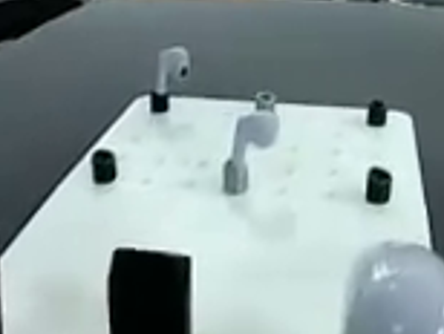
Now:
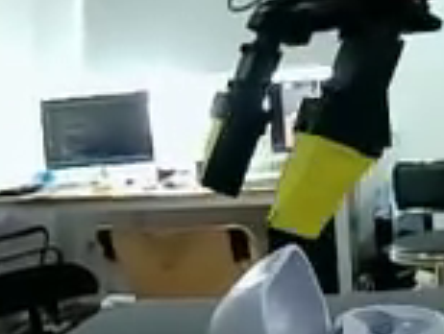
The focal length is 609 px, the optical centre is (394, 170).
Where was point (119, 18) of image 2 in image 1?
out of view
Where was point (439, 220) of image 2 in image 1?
out of view
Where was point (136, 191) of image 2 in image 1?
out of view
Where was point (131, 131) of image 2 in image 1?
out of view
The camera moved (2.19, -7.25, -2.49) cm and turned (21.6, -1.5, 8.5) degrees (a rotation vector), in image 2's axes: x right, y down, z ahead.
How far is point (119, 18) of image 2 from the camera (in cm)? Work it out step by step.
Match in image 1: out of view, so can't triangulate
Depth ≈ 281.3 cm
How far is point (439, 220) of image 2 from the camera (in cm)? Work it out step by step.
Match in image 1: out of view, so can't triangulate
Depth ≈ 216.2 cm
